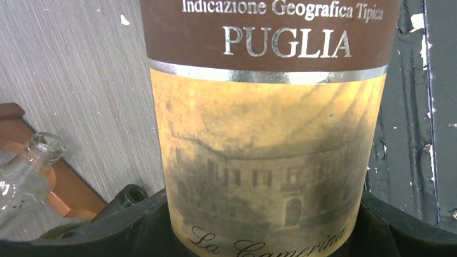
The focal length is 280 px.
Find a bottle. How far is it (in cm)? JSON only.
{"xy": [267, 62], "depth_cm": 5.6}
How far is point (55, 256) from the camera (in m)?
0.051
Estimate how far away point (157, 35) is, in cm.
6.3
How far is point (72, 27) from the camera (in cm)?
26.6
